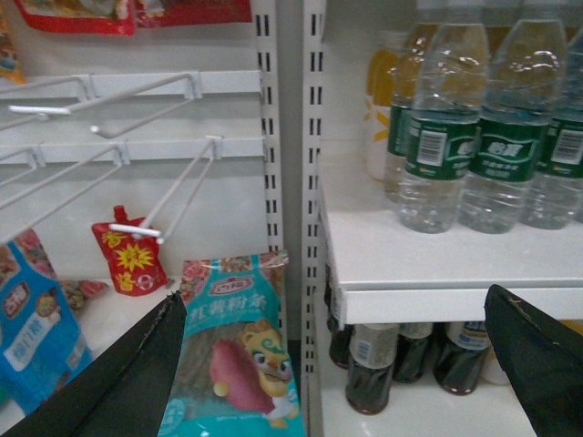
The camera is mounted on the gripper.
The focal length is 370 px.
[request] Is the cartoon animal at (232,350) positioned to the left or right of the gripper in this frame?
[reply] Should be left.
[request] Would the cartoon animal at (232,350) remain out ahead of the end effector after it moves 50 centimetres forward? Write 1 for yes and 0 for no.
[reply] 0
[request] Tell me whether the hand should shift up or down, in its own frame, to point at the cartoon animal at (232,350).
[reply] It's down.
